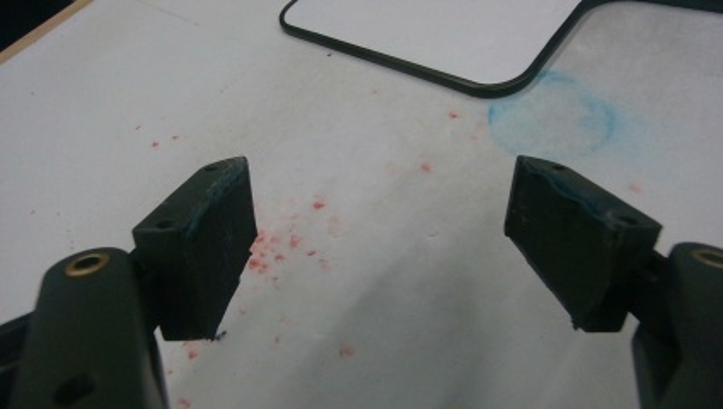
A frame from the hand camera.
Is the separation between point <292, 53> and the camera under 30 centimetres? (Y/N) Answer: Y.
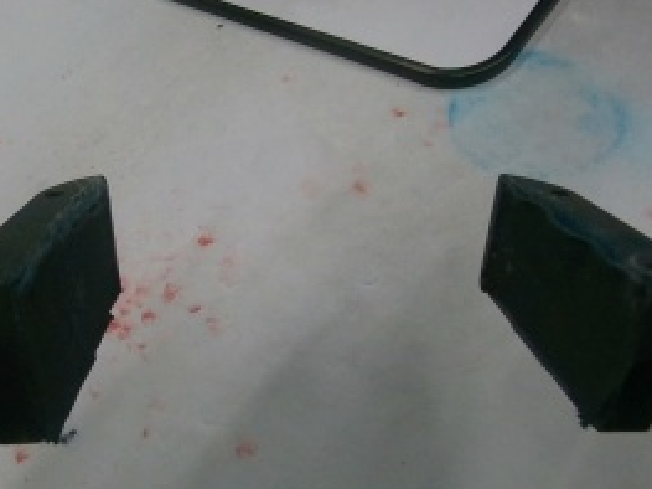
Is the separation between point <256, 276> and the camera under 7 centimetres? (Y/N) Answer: N.
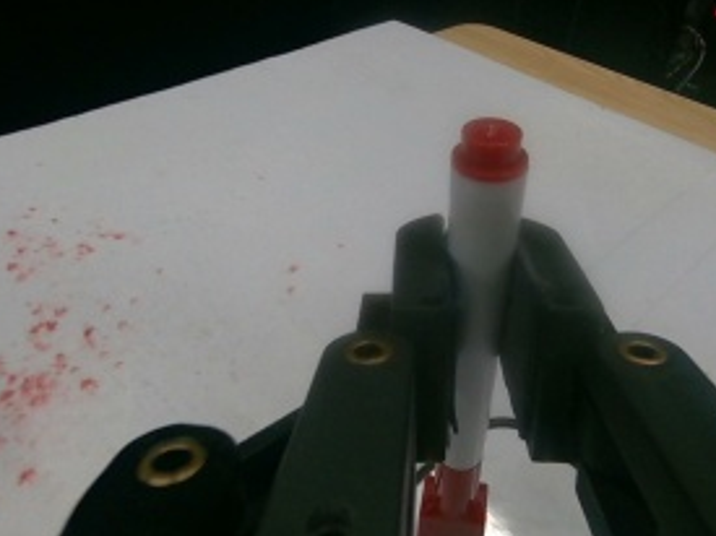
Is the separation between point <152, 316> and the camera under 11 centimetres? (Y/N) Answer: N.
